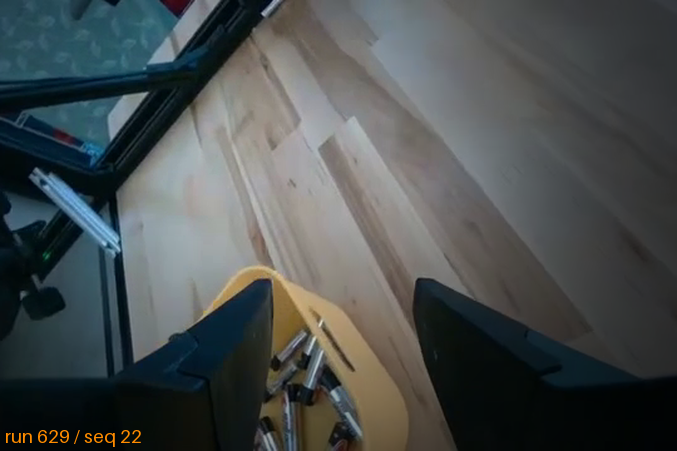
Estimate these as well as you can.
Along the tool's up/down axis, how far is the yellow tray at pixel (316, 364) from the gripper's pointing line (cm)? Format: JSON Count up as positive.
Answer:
{"up_cm": -14}
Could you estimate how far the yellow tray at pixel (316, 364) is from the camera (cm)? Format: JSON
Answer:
{"estimate_cm": 29}
